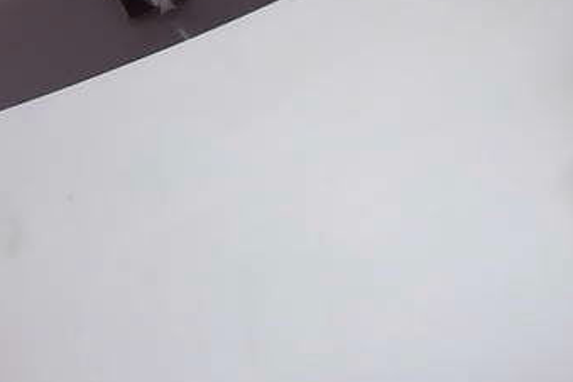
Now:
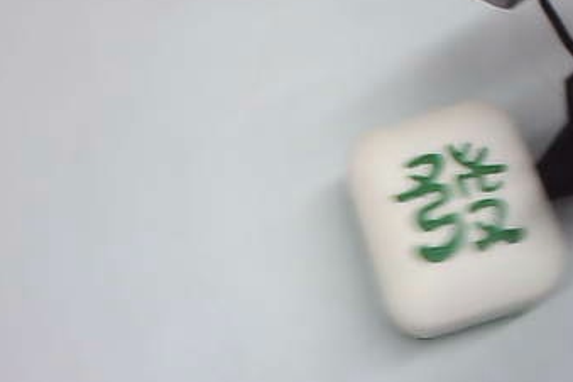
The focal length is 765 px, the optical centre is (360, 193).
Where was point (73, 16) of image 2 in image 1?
[145, 134]
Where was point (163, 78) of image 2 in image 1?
[232, 195]
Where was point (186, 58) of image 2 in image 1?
[255, 174]
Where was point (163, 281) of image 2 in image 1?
out of view
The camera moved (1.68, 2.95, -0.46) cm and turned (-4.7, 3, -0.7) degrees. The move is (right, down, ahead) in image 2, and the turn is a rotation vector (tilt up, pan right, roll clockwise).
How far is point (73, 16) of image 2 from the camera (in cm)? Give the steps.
In image 1: (145, 134)
Lens distortion: small
Without the rotation = (145, 134) rotated by (4.7, -3, 0.7) degrees = (100, 66)
Parallax in y = 66 − 16 = 50 px
Pixels from centre = 66 − 193 = -127 px
Depth = (focal length × move down − pixels from centre × move ahead) / parallax = (765 × 2.95 − (-127) × (-0.46)) / 50 = (2256.75 − 58.42) / 50 = 2198.33 / 50 = 44.0 cm
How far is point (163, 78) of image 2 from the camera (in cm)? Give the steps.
In image 1: (232, 195)
Lens distortion: small
Without the rotation = (232, 195) rotated by (4.7, -3, 0.7) degrees = (190, 130)
Parallax in y = 130 − 78 = 52 px
Pixels from centre = 130 − 193 = -63 px
Depth = (focal length × move down − pixels from centre × move ahead) / parallax = (765 × 2.95 − (-63) × (-0.46)) / 52 = (2256.75 − 28.98) / 52 = 2227.77 / 52 = 42.8 cm
